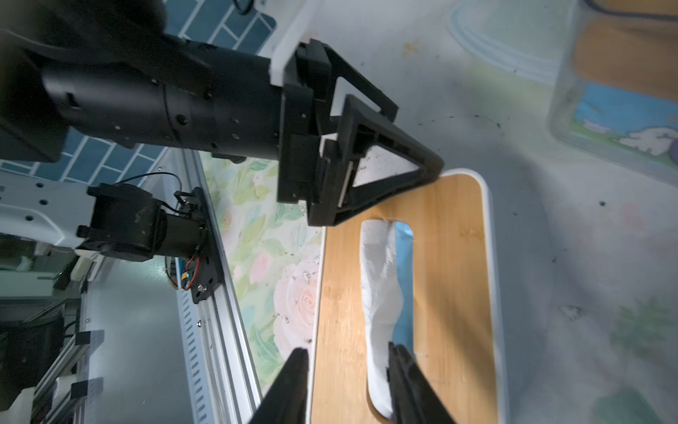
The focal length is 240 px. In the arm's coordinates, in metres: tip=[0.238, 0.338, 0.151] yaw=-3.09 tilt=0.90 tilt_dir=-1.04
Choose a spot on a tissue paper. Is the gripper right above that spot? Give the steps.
Tissue paper: at (378, 286)
Where the gripper would land: (391, 337)
Error right in the image ≈ -0.007 m
Error up in the image ≈ 0.027 m
Image right, in the arm's axes = (cos(yaw), sin(yaw)) = (cos(-3.09), sin(-3.09)) = (-0.999, -0.052)
Image up, in the arm's axes = (-sin(yaw), cos(yaw)) = (0.052, -0.999)
Move = error right × image right + error up × image up = -0.007 × (-0.999, -0.052) + 0.027 × (0.052, -0.999) = (0.008, -0.027) m
Target = tip + move = (0.238, 0.338) + (0.008, -0.027) = (0.246, 0.311) m
Distance to move = √(0.008² + (-0.027)²) = 0.028 m
Lined up (within 0.02 m)? 0.028 ≥ 0.02, so no
